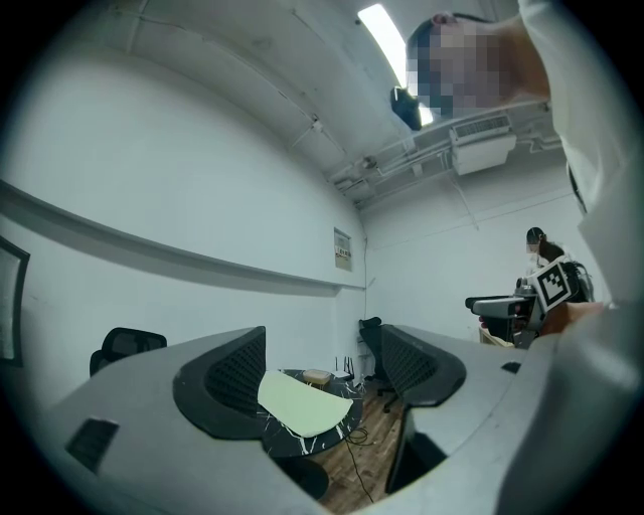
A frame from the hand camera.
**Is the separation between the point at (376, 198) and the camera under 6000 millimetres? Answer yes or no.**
yes

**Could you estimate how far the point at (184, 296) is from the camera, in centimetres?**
75.4 centimetres

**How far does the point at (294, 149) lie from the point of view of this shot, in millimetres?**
1749 millimetres

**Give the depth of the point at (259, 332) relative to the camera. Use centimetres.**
7.6 centimetres

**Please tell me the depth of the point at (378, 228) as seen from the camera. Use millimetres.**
2583 millimetres

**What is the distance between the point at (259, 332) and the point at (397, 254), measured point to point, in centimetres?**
246.1 centimetres

